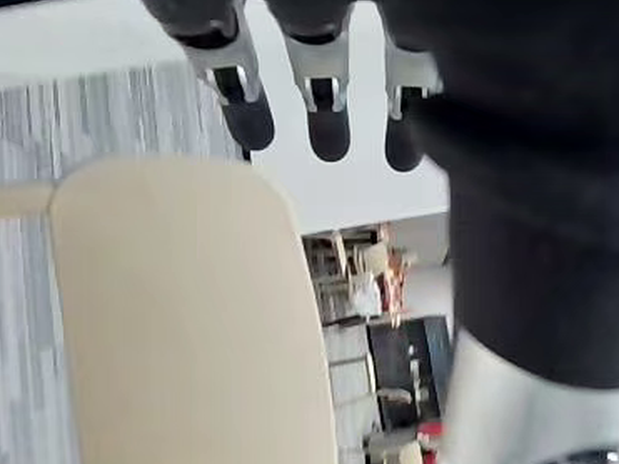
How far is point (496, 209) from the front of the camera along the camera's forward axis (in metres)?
0.057

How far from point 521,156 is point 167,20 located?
0.249 ft

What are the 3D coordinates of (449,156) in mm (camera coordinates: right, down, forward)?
(17, -9, 59)

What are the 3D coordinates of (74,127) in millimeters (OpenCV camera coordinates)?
(-564, -253, 1359)

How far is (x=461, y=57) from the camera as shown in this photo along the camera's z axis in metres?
0.054

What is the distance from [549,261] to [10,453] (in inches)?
44.06

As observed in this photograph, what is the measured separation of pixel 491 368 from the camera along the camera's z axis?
75mm

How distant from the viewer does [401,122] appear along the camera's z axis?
133 millimetres

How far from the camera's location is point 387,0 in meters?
0.059

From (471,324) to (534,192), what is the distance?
0.030 metres

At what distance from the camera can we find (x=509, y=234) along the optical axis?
5.8 cm

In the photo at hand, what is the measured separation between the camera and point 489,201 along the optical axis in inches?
2.26

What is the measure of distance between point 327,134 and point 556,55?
12.6 cm

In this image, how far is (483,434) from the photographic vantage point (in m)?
0.085

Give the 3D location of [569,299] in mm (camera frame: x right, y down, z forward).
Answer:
(32, 8, 57)

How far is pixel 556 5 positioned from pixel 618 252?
1.05 inches

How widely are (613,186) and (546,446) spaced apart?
0.052m

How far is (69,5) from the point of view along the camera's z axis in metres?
0.373
